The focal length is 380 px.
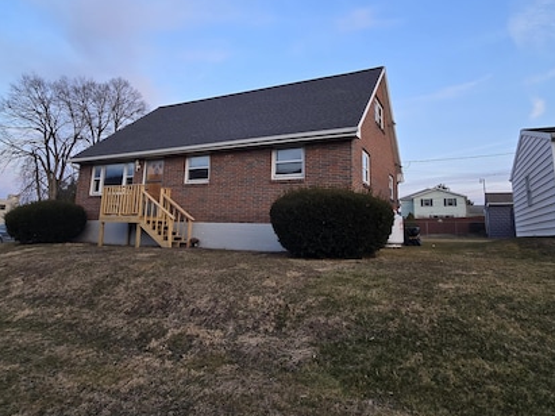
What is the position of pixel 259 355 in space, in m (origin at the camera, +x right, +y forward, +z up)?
(-0.23, 5.25, -1.91)

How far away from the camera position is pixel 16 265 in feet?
37.0

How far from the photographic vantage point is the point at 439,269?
8.22 meters

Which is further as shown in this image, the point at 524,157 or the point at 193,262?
the point at 524,157

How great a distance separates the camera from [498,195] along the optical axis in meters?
40.6

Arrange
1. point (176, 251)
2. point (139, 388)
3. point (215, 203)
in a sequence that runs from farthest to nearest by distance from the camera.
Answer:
point (215, 203) > point (176, 251) > point (139, 388)

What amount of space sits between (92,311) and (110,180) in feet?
38.9

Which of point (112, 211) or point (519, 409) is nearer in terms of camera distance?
point (519, 409)

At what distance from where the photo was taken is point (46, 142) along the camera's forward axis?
36.7 m

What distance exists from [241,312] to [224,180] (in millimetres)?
8551

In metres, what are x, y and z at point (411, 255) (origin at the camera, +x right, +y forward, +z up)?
(3.89, 11.25, -1.33)

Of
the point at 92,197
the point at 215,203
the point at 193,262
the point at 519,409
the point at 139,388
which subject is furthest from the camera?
the point at 92,197

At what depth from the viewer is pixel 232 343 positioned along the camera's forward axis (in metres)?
5.67

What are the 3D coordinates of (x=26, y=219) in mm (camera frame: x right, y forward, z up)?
(-10761, 16529, -408)

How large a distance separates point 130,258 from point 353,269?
20.0 ft

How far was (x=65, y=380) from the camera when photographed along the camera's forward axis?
493cm

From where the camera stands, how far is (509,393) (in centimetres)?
405

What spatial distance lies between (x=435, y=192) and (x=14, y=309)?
6374 centimetres

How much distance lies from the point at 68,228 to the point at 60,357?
1313 centimetres

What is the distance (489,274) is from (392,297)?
253 centimetres

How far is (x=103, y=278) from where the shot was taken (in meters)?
8.82

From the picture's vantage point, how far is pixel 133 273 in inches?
349
